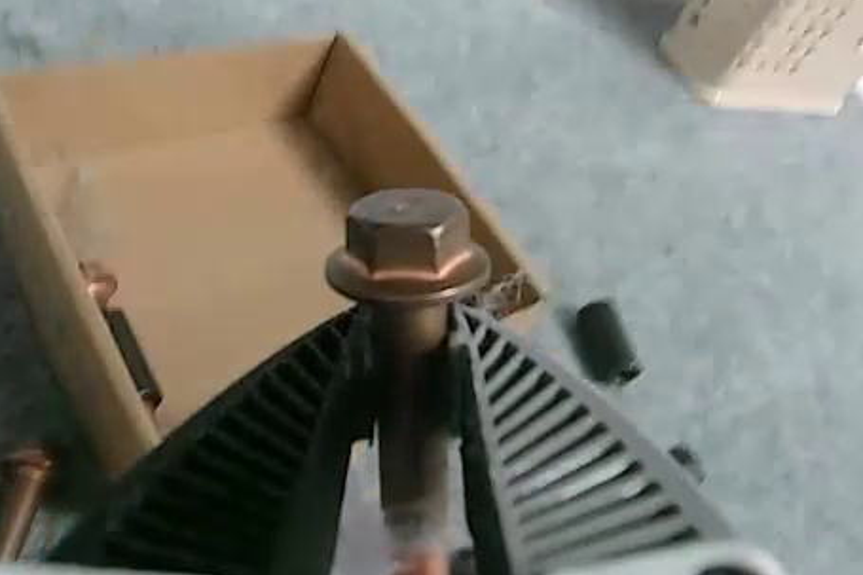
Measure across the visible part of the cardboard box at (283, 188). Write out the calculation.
Actual size: about 15.9 cm
Opposite edges: (23, 284), (426, 136)
Size in pixels = sqrt((426 - 23)^2 + (284 - 136)^2) = 429 px
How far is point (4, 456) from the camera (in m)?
0.260
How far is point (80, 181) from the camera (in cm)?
33.9
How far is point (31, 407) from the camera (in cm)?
27.4
